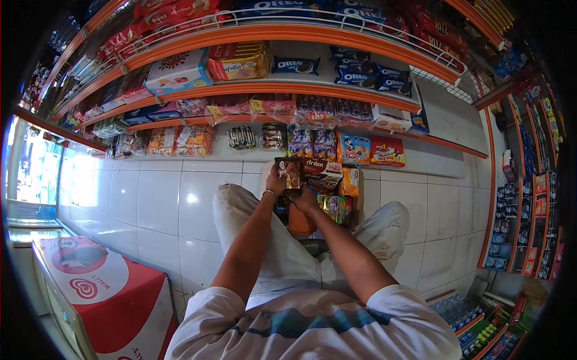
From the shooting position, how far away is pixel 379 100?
497 mm

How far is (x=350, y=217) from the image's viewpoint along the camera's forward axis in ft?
2.528

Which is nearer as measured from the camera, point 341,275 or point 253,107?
point 341,275

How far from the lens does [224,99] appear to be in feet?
1.811

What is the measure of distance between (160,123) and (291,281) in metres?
1.033

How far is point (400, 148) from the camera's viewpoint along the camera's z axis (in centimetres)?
85.8

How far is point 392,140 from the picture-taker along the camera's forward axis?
33.41 inches

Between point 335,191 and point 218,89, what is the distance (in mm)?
640

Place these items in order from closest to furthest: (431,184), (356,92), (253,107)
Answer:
1. (356,92)
2. (253,107)
3. (431,184)

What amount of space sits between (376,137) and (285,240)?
0.702 m

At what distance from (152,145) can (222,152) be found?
0.443 m

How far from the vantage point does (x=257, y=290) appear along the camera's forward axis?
0.418 meters

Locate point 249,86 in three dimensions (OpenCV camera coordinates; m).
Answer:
(-0.115, -0.289, 0.476)

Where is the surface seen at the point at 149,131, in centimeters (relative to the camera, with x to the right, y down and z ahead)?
(-86.0, -32.9, 86.8)

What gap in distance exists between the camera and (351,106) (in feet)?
1.967

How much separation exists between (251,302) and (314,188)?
0.565m

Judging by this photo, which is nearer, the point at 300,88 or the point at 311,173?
the point at 300,88

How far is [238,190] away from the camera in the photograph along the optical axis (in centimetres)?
56.6

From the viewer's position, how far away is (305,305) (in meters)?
0.289

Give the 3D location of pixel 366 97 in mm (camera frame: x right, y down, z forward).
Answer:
(248, -276, 500)

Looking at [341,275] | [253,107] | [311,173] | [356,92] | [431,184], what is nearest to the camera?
[341,275]

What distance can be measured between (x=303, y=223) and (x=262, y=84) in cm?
46.5
